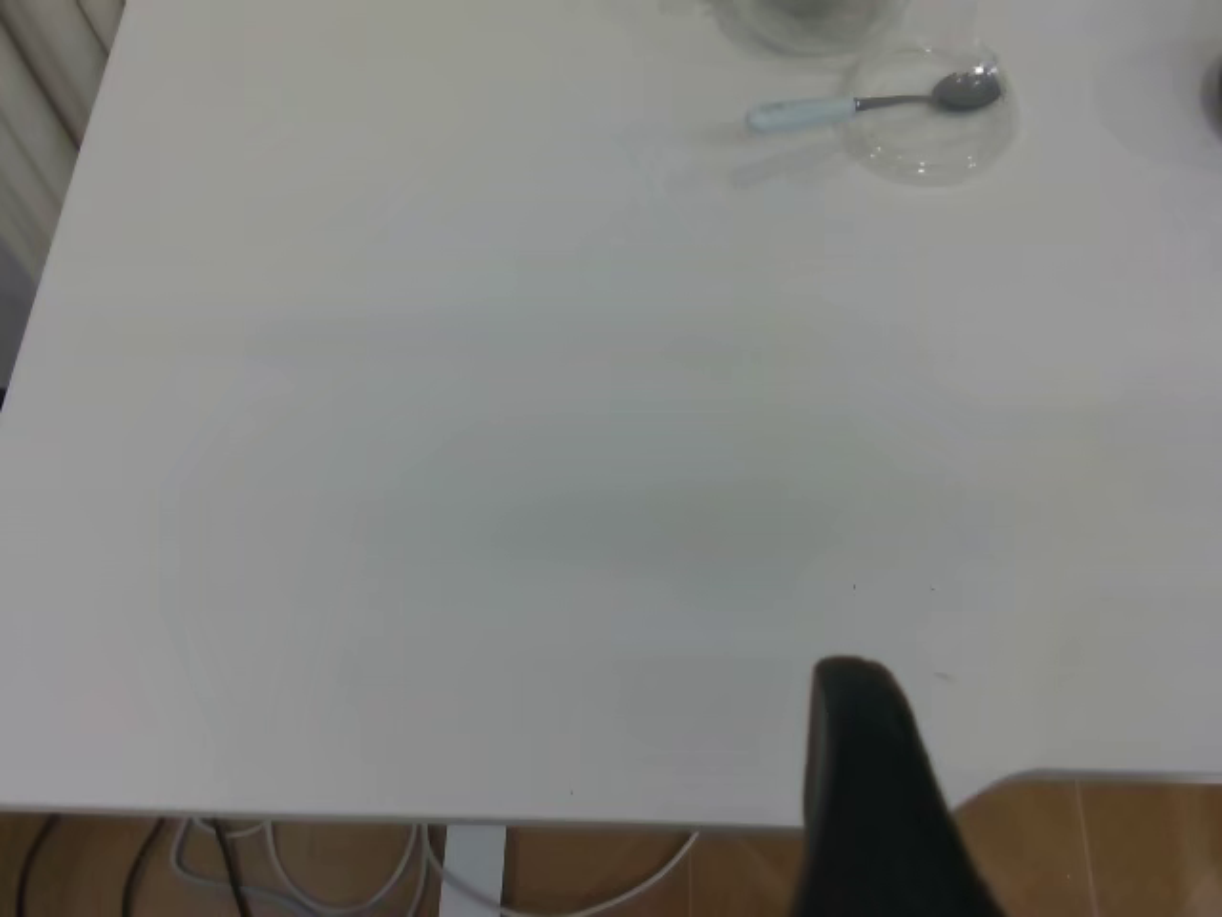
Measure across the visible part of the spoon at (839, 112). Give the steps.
True size ≈ 12.5 cm
Edges: (752, 128), (999, 83)
Size in the image = √((999 - 752)² + (128 - 83)²) = 251 px
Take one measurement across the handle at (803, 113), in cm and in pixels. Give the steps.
True size ≈ 5.5 cm
Edges: (747, 120), (857, 108)
Size in the image = √((857 - 747)² + (120 - 108)²) = 111 px
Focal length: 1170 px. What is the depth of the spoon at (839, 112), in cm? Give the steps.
Distance = focal length × true size / size in the image = 1170 × 12.5 / 251 = 58.3 cm
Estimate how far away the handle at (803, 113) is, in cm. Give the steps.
Distance = focal length × true size / size in the image = 1170 × 5.5 / 111 = 58.0 cm
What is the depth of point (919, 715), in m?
0.45
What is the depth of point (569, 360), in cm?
53.0
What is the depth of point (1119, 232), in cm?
54.8
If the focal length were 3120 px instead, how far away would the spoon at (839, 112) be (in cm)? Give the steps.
Distance = focal length × true size / size in the image = 3120 × 12.5 / 251 = 155.4 cm
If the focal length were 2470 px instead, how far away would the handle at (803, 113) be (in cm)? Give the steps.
Distance = focal length × true size / size in the image = 2470 × 5.5 / 111 = 122.4 cm
